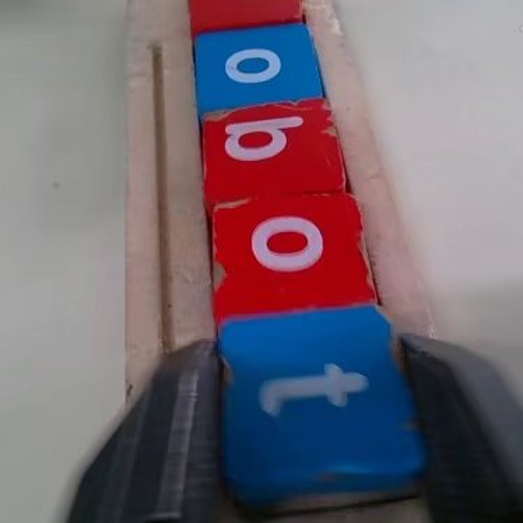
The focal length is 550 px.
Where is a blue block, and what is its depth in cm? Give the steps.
Location: (318, 399)
Edge pixels: (306, 312), (327, 493)
Span in pixels = sqrt((327 - 306)**2 + (493 - 312)**2) = 182 px
True span ~ 3.0 cm
Distance from the camera = focal length * true span / span in pixels = 550 * 3.0 / 182 = 9.1 cm
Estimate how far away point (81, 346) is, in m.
0.115
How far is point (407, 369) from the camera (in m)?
0.088
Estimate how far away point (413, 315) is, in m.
0.109
